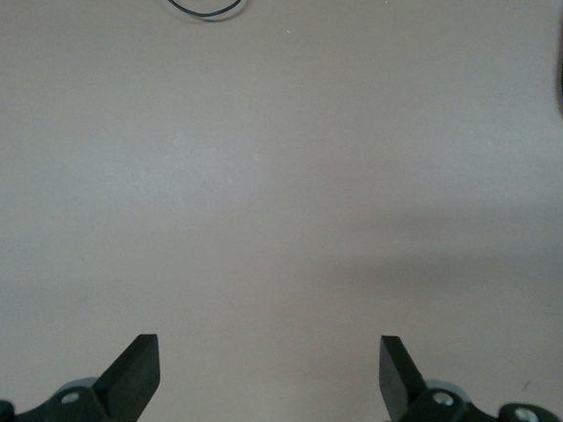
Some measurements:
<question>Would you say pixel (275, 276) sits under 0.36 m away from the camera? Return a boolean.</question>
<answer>False</answer>
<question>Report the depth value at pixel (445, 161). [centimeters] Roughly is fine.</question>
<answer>I'd estimate 58 cm.</answer>
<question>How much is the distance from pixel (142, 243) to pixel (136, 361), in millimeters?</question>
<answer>~508 mm</answer>
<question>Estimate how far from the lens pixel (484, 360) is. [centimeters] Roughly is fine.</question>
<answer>59 cm from the camera.</answer>
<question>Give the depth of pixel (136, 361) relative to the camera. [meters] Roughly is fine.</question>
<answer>Approximately 0.13 m.</answer>
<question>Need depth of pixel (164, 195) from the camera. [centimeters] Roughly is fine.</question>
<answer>Maybe 60 cm.</answer>
